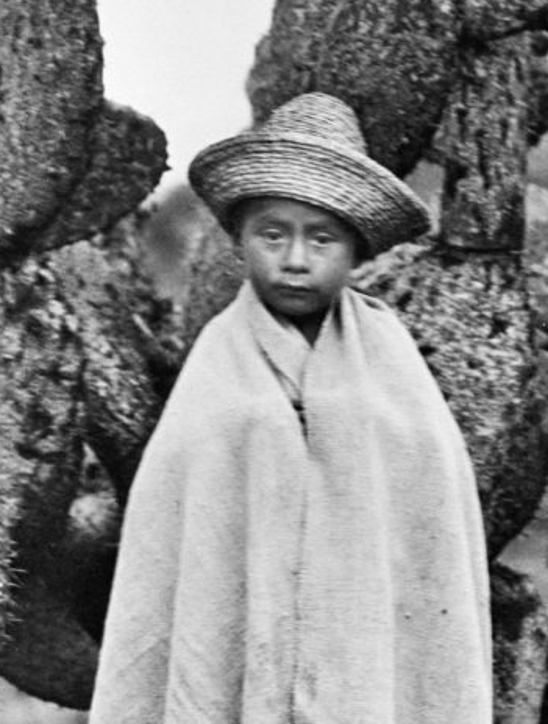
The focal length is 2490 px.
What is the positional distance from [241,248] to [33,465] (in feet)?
2.58

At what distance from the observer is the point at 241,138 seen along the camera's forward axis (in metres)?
4.52

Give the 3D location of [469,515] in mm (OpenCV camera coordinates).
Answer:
(362, 285, 4608)

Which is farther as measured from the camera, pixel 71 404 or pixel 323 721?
pixel 71 404

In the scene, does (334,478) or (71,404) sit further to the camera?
(71,404)

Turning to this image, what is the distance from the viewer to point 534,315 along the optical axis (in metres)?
5.33

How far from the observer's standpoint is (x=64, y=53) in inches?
205

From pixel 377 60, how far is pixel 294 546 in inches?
45.6

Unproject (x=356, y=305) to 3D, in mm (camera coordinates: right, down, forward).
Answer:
(153, -106, 4617)

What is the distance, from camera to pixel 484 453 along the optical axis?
206 inches

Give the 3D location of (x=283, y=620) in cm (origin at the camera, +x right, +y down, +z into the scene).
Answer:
(2, 45, 437)

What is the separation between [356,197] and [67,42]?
3.24 feet

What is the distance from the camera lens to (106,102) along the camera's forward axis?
210 inches

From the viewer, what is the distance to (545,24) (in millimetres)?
5625

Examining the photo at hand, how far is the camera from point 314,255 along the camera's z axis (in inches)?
176

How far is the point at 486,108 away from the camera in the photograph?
17.2 feet

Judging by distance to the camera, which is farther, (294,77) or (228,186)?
(294,77)

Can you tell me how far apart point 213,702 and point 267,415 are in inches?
20.4

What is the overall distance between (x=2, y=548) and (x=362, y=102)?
1245 millimetres

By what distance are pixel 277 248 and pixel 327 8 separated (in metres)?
1.08

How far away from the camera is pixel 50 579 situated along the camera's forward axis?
5.54m
